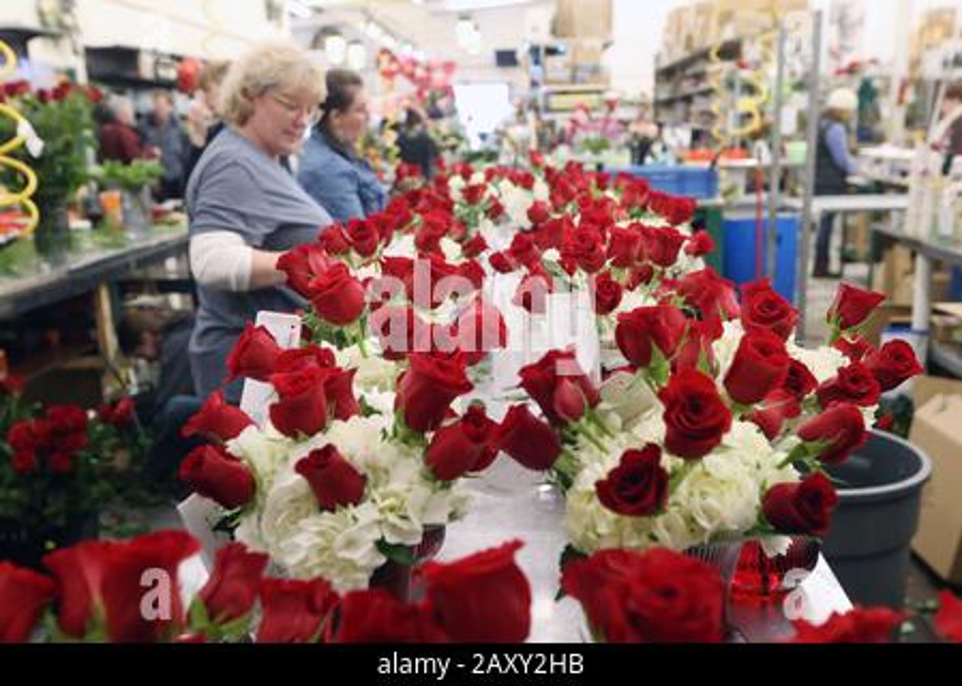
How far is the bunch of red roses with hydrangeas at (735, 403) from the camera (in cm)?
87.9
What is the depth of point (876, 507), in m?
1.881
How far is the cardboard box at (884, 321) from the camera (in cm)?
455.1
